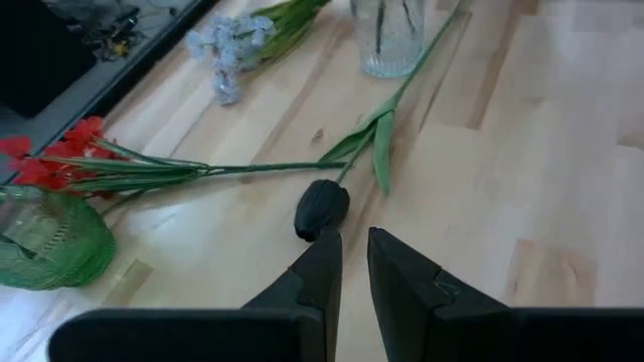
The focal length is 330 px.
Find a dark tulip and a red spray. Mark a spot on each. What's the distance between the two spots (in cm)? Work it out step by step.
Dark tulip: at (320, 210), depth ≈ 22.3 cm
Red spray: at (50, 162), depth ≈ 29.0 cm
Difference in the image plane ≈ 24.7 cm
Depth difference = 29.0 − 22.3 = 6.7 cm
Total distance = √(difference in the image plane² + depth difference²) = √(24.7² + 6.7²) = 25.6 cm
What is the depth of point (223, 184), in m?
0.292
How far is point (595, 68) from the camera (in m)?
0.264
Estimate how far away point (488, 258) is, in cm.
20.7
